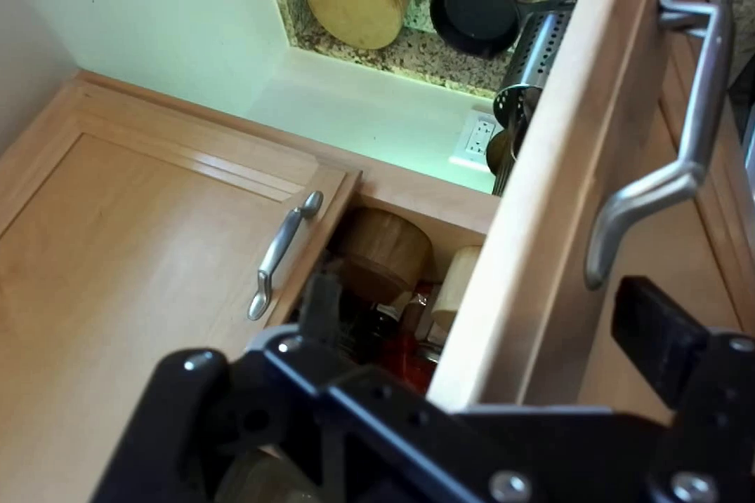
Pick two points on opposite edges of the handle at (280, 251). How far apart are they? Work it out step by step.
Real span: about 12.2 cm
Edge pixels: (247, 315), (313, 191)
Span in the image = sqrt((313 - 247)^2 + (315 - 191)^2) = 140 px
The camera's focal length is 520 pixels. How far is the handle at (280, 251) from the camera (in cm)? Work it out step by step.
Distance from the camera = focal length * real span / span in the image = 520 * 12.2 / 140 = 45.3 cm
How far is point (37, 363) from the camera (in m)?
0.43
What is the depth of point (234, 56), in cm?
84.8
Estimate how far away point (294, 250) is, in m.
0.44
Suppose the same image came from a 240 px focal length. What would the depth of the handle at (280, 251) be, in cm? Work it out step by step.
Distance from the camera = focal length * real span / span in the image = 240 * 12.2 / 140 = 20.9 cm
